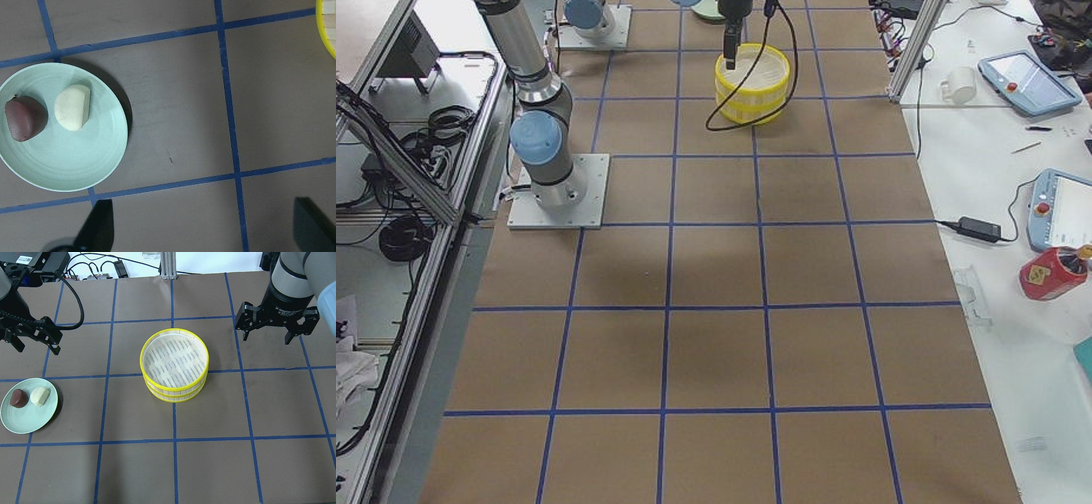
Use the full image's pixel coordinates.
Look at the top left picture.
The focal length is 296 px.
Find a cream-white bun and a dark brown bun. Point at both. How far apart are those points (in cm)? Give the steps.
Cream-white bun: pixel (73, 108), depth ≈ 40.5 cm
Dark brown bun: pixel (22, 119), depth ≈ 40.9 cm
Offset across the image ≈ 7.4 cm
Depth offset = 40.9 − 40.5 = 0.4 cm
Straight-line distance = √(offset across the image² + depth offset²) = √(7.4² + 0.4²) = 7.4 cm
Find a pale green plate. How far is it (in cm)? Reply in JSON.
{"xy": [68, 162], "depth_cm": 46.4}
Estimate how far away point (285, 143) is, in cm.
46.7
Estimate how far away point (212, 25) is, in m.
0.421
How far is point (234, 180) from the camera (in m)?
0.482
